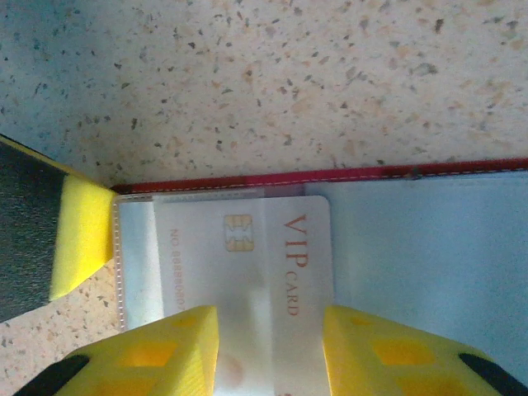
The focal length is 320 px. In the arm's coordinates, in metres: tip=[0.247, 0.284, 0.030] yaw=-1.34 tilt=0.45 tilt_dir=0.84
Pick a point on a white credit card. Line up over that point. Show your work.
White credit card: pixel (272, 248)
Going straight down, the gripper lands at: (276, 311)
Gap right in the image ~ -0.001 m
Gap up in the image ~ 0.020 m
Image right, in the arm's axes = (cos(yaw), sin(yaw)) = (cos(-1.34), sin(-1.34)) = (0.229, -0.973)
Image up, in the arm's axes = (-sin(yaw), cos(yaw)) = (0.973, 0.229)
Move = gap right * image right + gap up * image up = -0.001 * (0.229, -0.973) + 0.020 * (0.973, 0.229) = (0.019, 0.006) m
Target = tip + move = (0.247, 0.284) + (0.019, 0.006) = (0.266, 0.290) m
Distance to move = sqrt(0.019**2 + 0.006**2) = 0.01992 m
Lined up to begin with (within 0.02 m)? 0.01992 < 0.02, so yes
